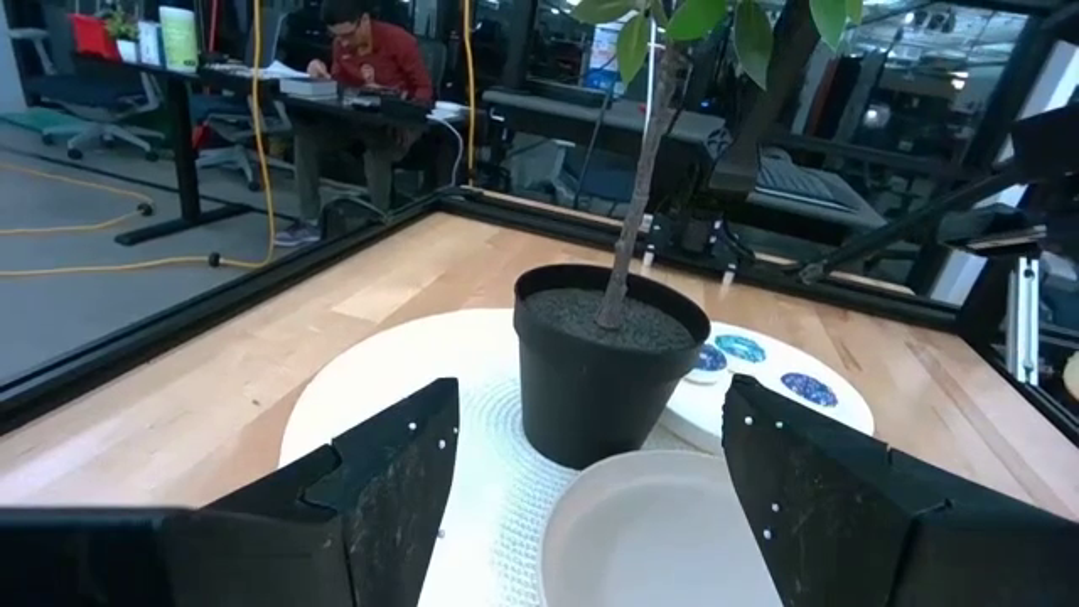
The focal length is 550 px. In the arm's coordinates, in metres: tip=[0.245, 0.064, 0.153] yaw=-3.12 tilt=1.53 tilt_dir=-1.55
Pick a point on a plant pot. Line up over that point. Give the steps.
Plant pot: at (597, 385)
Spot straight below the gripper: below the picture
Error right in the picture ≈ 0.034 m
Error up in the picture ≈ 0.167 m
Picture right, in the arm's axes = (cos(yaw), sin(yaw)) = (cos(-3.12), sin(-3.12)) = (-1.000, -0.022)
Picture up, in the arm's axes = (-sin(yaw), cos(yaw)) = (0.022, -1.000)
Move = error right × picture right + error up × picture up = 0.034 × (-1.000, -0.022) + 0.167 × (0.022, -1.000) = (-0.030, -0.168) m
New position = tip + move = (0.245, 0.064) + (-0.030, -0.168) = (0.215, -0.104) m
Length of the move = √((-0.030)² + (-0.168)²) = 0.171 m
Lined up already (within 0.02 m)? 0.171 ≥ 0.02, so no
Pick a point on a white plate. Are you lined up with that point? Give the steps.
White plate: at (649, 545)
Spot straight below the gripper: below the picture
Error right in the picture ≈ 0.075 m
Error up in the picture ≈ 0.129 m
Picture right, in the arm's axes = (cos(yaw), sin(yaw)) = (cos(-3.12), sin(-3.12)) = (-1.000, -0.022)
Picture up, in the arm's axes = (-sin(yaw), cos(yaw)) = (0.022, -1.000)
Move = error right × picture right + error up × picture up = 0.075 × (-1.000, -0.022) + 0.129 × (0.022, -1.000) = (-0.072, -0.131) m
New position = tip + move = (0.245, 0.064) + (-0.072, -0.131) = (0.173, -0.067) m
Length of the move = √((-0.072)² + (-0.131)²) = 0.149 m
Lined up (within 0.02 m)? 0.149 ≥ 0.02, so no
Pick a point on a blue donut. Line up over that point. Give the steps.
Blue donut: at (799, 381)
Spot straight below the gripper: below the picture
Error right in the picture ≈ 0.228 m
Error up in the picture ≈ 0.304 m
Picture right, in the arm's axes = (cos(yaw), sin(yaw)) = (cos(-3.12), sin(-3.12)) = (-1.000, -0.022)
Picture up, in the arm's axes = (-sin(yaw), cos(yaw)) = (0.022, -1.000)
Move = error right × picture right + error up × picture up = 0.228 × (-1.000, -0.022) + 0.304 × (0.022, -1.000) = (-0.221, -0.309) m
New position = tip + move = (0.245, 0.064) + (-0.221, -0.309) = (0.024, -0.245) m
Length of the move = √((-0.221)² + (-0.309)²) = 0.380 m
Lined up already (within 0.02 m)? 0.380 ≥ 0.02, so no
